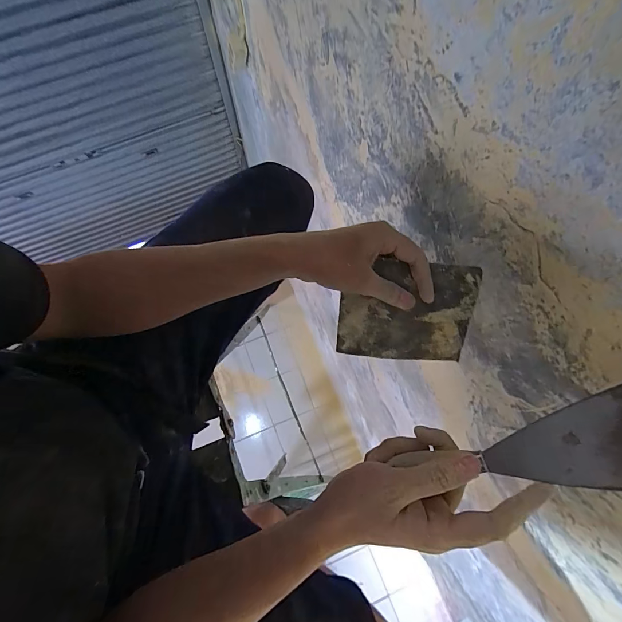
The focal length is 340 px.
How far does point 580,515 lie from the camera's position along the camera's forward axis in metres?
0.376

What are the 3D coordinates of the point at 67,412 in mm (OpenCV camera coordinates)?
(-219, 92, 310)

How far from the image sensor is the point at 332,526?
10.55 inches

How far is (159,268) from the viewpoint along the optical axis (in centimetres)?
34.1

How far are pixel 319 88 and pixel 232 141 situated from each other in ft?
5.215

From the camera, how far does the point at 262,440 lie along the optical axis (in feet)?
7.864

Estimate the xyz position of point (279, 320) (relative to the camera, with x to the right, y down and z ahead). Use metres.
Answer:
(-0.228, 0.068, 2.474)

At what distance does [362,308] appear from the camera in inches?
14.59

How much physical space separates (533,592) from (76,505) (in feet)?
2.301

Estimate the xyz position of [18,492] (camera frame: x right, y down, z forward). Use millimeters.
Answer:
(-217, 134, 256)

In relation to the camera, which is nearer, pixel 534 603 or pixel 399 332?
pixel 399 332

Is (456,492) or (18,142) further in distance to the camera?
(18,142)

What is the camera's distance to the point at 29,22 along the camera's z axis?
119.4 cm

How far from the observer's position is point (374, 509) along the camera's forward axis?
0.254m

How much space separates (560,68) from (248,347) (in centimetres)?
237.6

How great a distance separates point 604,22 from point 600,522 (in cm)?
42.8

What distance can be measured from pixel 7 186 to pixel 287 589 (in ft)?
7.180

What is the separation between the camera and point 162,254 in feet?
1.127

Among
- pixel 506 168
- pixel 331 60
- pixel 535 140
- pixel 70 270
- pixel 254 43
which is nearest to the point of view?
pixel 535 140

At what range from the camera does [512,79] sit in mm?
253

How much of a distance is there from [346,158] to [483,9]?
14.96 inches

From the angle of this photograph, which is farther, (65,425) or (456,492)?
(65,425)

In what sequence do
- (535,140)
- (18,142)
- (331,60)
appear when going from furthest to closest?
(18,142), (331,60), (535,140)
